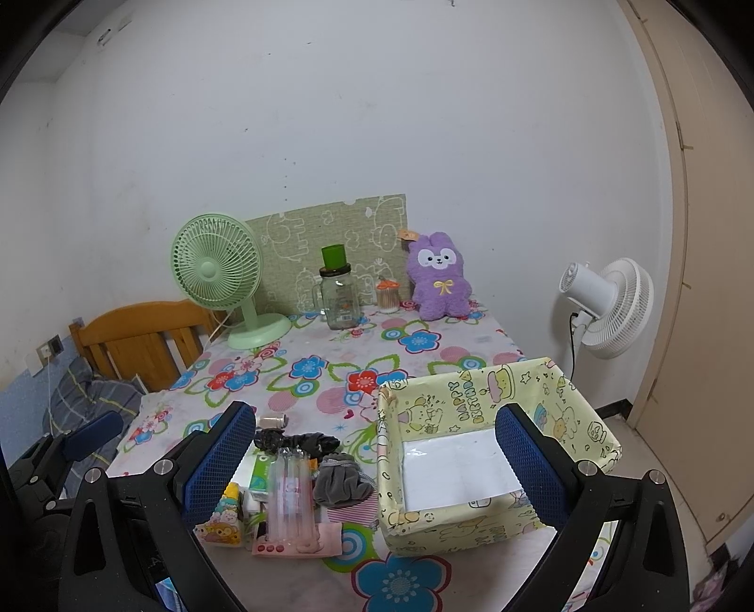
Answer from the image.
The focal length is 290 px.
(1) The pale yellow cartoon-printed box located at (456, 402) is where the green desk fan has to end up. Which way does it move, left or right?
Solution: right
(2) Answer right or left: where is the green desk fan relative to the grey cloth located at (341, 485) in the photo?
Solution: left
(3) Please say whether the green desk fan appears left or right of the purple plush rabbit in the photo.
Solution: left
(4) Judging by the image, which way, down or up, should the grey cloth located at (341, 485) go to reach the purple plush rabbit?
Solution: up
